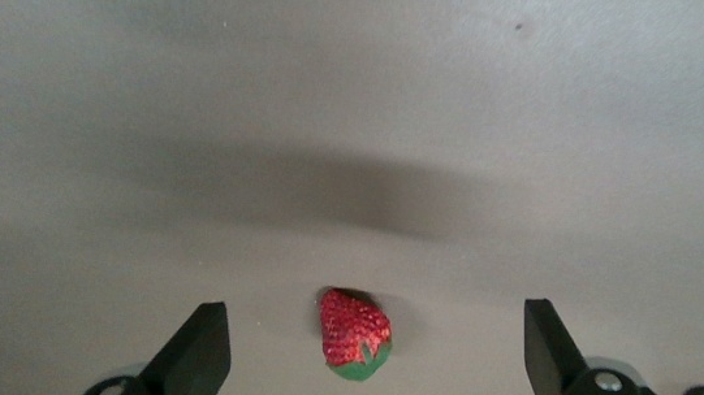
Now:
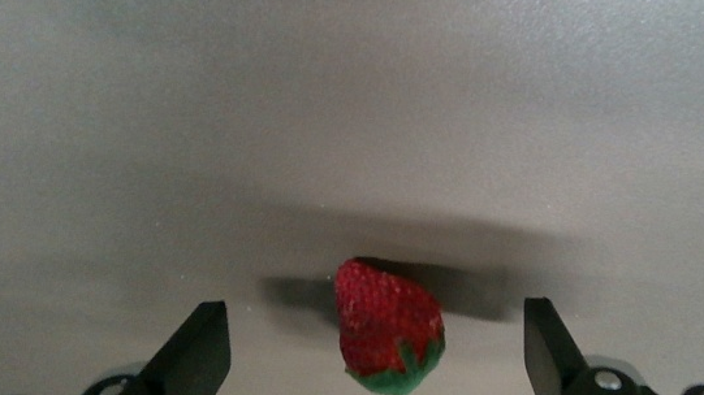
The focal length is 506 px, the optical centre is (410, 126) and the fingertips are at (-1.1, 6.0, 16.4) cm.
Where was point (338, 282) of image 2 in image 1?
[322, 305]
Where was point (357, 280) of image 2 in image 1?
[335, 304]
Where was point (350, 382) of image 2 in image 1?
[327, 372]
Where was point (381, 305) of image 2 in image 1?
[351, 320]
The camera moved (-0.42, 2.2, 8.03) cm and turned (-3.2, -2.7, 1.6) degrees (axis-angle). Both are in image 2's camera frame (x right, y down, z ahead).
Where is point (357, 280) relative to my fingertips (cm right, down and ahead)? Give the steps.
Match in image 1: (335, 304)
Lens distortion: small, but the shift is too small to rely on once the turn is undone
Depth by eye ≈ 14.4 cm
Right of the camera = (x - centre x) * depth / focal length = (357 - 410) * 14.4 / 506 = -1.5 cm
Down from the camera = (y - centre y) * depth / focal length = (280 - 126) * 14.4 / 506 = 4.4 cm
From the fingertips = (right, down, depth) - fingertips = (-1.5, 4.4, 14.4) - (-1.1, 6.0, 16.4) = (-0.4, -1.6, -2.0) cm
Would closing now pinch that exact spot? no
